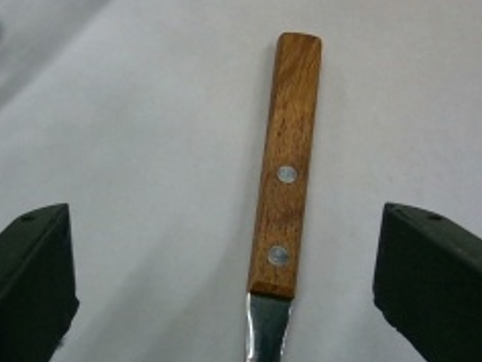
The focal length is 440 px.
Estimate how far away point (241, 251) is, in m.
0.137
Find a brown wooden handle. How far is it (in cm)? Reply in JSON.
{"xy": [273, 261], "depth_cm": 12.4}
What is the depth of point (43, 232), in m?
0.080
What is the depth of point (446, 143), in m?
0.155
